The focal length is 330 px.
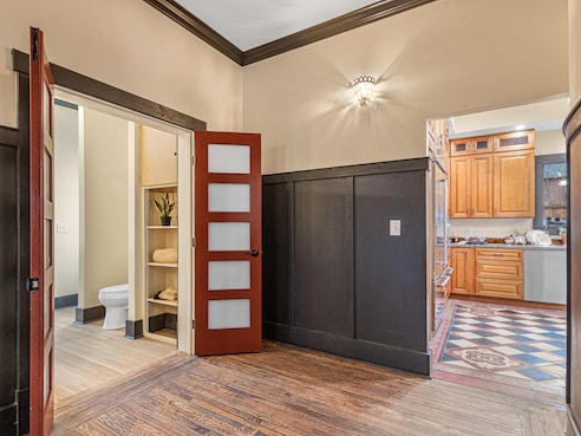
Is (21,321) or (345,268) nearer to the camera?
(21,321)

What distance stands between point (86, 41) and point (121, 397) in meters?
2.61

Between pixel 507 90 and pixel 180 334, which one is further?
pixel 180 334

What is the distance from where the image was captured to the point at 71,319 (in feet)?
14.1

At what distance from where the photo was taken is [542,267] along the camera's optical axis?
5225 millimetres

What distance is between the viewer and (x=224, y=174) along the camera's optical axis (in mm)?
3220

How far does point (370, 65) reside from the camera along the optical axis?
313 centimetres

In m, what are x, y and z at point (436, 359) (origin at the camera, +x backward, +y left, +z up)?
(-3.20, -1.39, -1.36)

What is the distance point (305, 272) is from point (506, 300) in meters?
4.01

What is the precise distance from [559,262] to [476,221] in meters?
1.49

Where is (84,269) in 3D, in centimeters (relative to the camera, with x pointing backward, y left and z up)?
(-416, 269, -68)

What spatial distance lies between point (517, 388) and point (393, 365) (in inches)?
36.2

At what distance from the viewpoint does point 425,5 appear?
113 inches

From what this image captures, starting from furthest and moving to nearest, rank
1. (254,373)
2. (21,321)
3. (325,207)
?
(325,207) → (254,373) → (21,321)

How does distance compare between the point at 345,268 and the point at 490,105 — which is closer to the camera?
the point at 490,105

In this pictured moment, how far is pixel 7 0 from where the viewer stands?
1921 mm

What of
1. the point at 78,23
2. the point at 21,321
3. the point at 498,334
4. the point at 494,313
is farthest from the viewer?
the point at 494,313

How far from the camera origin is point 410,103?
2.94 m

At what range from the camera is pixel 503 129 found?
18.8 ft

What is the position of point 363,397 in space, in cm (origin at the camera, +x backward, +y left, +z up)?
(-242, -53, -132)

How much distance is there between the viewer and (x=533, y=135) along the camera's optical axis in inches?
226

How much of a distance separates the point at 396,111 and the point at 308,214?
4.17 ft

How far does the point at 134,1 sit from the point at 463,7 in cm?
270
